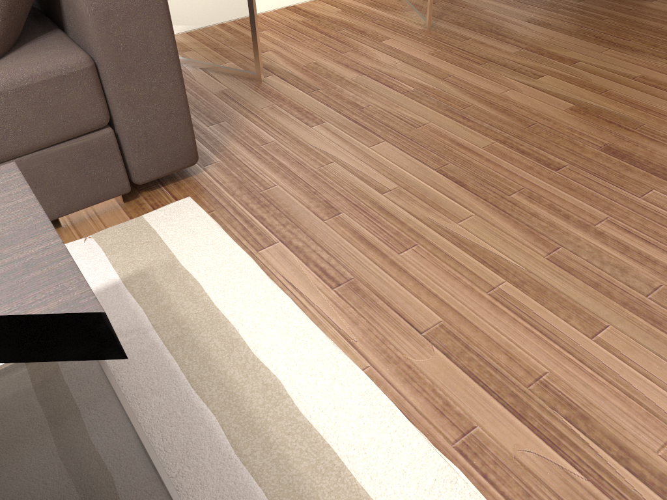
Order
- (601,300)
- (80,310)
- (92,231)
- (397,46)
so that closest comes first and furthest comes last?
(80,310) → (601,300) → (92,231) → (397,46)

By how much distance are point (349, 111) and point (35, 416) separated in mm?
1873

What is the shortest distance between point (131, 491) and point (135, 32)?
4.45 feet

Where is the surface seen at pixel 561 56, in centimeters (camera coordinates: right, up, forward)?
(117, 100, 298)

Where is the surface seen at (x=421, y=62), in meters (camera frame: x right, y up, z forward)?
(0.45, 0.97, 2.97)

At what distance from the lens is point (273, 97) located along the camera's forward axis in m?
2.69

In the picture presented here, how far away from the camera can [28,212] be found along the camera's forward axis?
1.07 meters

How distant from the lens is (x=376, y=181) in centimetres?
213

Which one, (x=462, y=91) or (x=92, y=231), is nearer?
(x=92, y=231)

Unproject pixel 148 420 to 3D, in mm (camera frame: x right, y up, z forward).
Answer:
(-436, -404, 1363)

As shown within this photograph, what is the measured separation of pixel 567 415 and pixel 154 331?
1.07 metres

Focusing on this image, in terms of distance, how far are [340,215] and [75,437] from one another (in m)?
1.16

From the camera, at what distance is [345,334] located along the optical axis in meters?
1.56

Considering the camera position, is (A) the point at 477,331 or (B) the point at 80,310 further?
(A) the point at 477,331

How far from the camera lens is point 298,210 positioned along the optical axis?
2004 mm

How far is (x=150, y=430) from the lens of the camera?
134 centimetres

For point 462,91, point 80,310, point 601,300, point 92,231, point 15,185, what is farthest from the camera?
point 462,91

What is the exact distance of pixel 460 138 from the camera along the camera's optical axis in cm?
235

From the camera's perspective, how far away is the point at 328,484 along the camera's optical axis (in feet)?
4.03

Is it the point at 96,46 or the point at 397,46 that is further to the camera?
the point at 397,46

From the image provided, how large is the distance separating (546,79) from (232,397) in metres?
2.20

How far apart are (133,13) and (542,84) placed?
6.17ft

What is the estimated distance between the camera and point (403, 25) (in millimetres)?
3398
